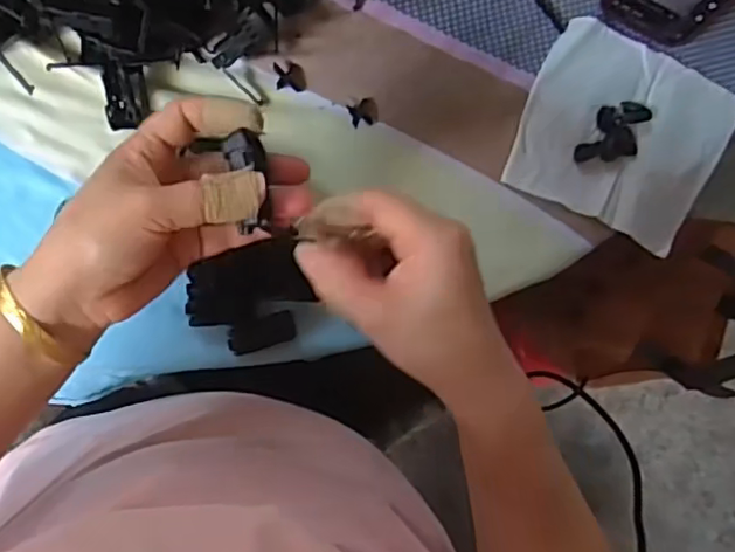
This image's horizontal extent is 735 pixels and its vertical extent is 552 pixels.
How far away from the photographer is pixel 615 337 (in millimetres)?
931

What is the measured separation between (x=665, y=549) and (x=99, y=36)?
1.522 m

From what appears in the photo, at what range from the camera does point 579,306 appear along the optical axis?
37.23 inches

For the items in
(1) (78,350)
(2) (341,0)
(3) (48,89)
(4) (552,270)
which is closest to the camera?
(1) (78,350)

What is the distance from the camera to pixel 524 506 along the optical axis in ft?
1.159

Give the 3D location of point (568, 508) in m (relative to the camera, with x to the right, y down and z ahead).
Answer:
(0.097, 0.113, 0.358)

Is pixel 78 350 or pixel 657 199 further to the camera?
pixel 657 199

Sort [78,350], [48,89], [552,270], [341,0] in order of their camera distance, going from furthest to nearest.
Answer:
[552,270] > [341,0] > [48,89] > [78,350]

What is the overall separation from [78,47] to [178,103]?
0.183 m

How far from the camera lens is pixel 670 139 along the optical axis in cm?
57.8

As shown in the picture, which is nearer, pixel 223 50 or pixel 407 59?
pixel 223 50

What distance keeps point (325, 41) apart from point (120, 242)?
0.917 feet

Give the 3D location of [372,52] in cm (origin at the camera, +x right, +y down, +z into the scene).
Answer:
(0.2, -16.4, 52.6)

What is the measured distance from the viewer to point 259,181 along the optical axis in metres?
0.315

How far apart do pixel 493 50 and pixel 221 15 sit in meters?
0.204

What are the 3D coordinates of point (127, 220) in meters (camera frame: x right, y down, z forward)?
(-0.103, -0.024, 0.294)

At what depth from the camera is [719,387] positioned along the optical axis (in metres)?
0.804

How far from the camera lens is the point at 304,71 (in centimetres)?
51.0

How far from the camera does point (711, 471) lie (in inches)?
59.89

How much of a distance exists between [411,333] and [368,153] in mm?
221

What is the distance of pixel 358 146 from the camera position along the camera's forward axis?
511mm

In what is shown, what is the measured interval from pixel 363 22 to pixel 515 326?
2.057ft
